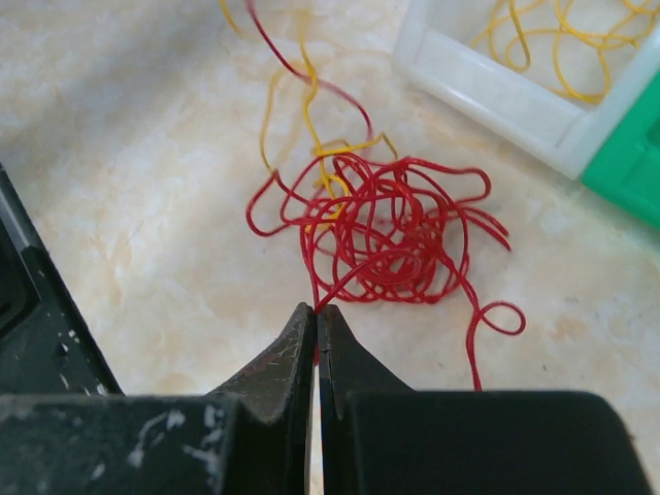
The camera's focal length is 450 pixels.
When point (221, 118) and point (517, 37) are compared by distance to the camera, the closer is point (517, 37).
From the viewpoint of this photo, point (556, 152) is 21.1 cm away.
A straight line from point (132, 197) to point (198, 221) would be 5.9 cm long.
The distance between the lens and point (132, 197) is 30.9 cm.
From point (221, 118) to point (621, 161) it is 24.2 cm.
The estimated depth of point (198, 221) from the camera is 28.8 cm.
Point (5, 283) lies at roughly 29.8 cm from the camera.
